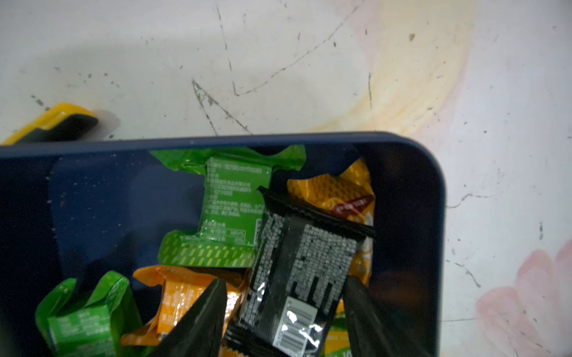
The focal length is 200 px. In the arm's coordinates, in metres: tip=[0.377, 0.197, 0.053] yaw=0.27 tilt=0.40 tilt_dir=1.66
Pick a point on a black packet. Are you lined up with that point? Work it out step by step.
Black packet: pixel (304, 262)
Going straight down, the gripper lands at: (284, 289)
Offset right in the picture ≈ 0.009 m
Offset up in the picture ≈ 0.014 m
Picture right, in the arm's axes = (cos(yaw), sin(yaw)) = (cos(0.27), sin(0.27)) = (0.964, 0.267)
Picture up, in the arm's axes = (-sin(yaw), cos(yaw)) = (-0.267, 0.964)
Move = offset right · picture right + offset up · picture up = 0.009 · (0.964, 0.267) + 0.014 · (-0.267, 0.964) = (0.005, 0.016) m
Target = tip + move = (0.377, 0.197) + (0.005, 0.016) = (0.382, 0.213) m
Length of the move = √(0.005² + 0.016²) = 0.017 m
Lined up (within 0.02 m)? 0.017 < 0.02, so yes
